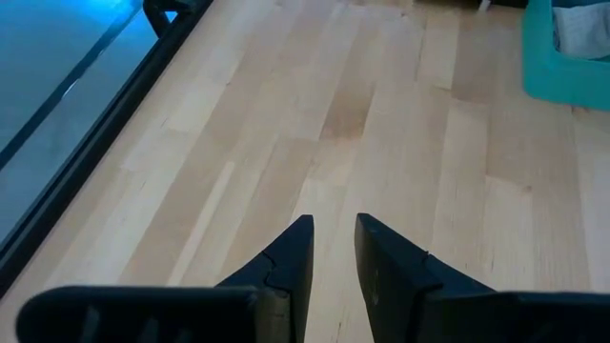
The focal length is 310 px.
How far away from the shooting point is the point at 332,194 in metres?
0.34

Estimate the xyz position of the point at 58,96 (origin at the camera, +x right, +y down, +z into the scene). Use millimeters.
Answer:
(-1230, -386, 1506)

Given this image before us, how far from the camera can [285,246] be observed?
79mm

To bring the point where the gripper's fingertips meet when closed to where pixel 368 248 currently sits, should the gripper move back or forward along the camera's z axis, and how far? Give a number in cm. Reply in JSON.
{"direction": "back", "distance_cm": 2.2}

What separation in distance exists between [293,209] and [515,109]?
30.4 centimetres

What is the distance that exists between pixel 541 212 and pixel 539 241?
3.3 centimetres

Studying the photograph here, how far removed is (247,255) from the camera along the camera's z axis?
0.31 meters

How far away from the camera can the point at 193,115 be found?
39.6cm

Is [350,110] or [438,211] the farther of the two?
[350,110]

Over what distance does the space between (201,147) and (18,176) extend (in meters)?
1.47

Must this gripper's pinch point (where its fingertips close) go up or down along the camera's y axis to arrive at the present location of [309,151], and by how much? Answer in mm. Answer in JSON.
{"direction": "up", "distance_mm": 46}

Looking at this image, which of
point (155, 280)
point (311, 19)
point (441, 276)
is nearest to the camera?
point (441, 276)

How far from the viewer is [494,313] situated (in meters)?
0.04

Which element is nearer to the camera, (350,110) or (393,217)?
(393,217)

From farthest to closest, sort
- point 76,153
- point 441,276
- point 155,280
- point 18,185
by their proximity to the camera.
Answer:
point 18,185 → point 76,153 → point 155,280 → point 441,276

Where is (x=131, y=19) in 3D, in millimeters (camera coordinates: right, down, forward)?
(-1030, -906, 1780)

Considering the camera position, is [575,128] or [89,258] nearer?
[89,258]

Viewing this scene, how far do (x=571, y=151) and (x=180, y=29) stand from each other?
0.54 meters

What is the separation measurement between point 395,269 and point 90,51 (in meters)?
2.06

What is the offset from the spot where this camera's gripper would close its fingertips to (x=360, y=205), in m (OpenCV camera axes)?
(0.046, 0.013, 0.219)

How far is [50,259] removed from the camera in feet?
1.02

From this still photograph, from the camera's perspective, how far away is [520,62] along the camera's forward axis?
16.54 inches

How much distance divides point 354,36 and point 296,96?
143 millimetres

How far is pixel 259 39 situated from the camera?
462mm

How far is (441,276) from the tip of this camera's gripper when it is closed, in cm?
4.9

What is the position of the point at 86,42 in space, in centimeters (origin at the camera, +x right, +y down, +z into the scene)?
(-122.4, -73.2, 168.6)

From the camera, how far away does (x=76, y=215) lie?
33.4 centimetres
